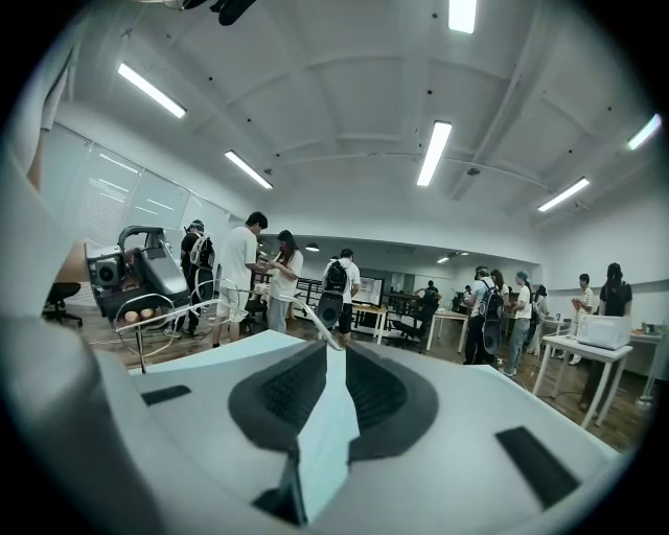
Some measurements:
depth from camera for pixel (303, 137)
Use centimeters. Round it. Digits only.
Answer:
269
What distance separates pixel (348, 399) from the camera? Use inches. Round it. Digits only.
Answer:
13
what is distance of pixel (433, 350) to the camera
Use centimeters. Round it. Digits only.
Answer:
236
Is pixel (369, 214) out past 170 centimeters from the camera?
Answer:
yes
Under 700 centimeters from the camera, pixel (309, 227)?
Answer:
yes
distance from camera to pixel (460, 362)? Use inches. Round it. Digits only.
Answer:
71
